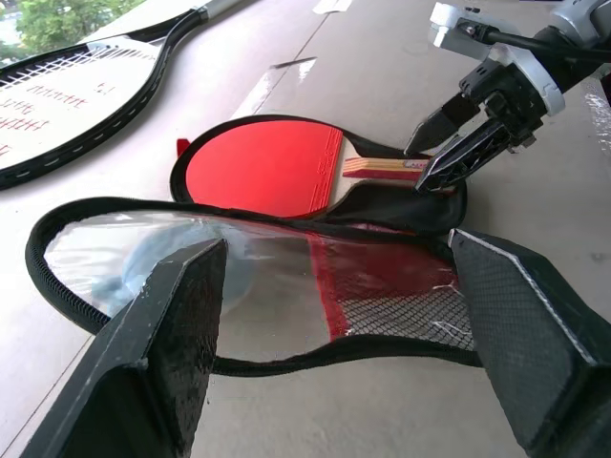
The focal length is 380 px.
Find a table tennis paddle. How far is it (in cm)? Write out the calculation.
Location: (284, 167)
Edge pixels: (184, 151), (411, 186)
Apparent size = sqrt((411 - 184)^2 + (186 - 151)^2) = 230 px
Real size ≈ 22.4 cm
Depth = focal length * real size / apparent size = 380 * 22.4 / 230 = 37.0 cm
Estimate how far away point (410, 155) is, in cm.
34.2
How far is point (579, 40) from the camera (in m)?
0.236
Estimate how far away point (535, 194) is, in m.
0.321
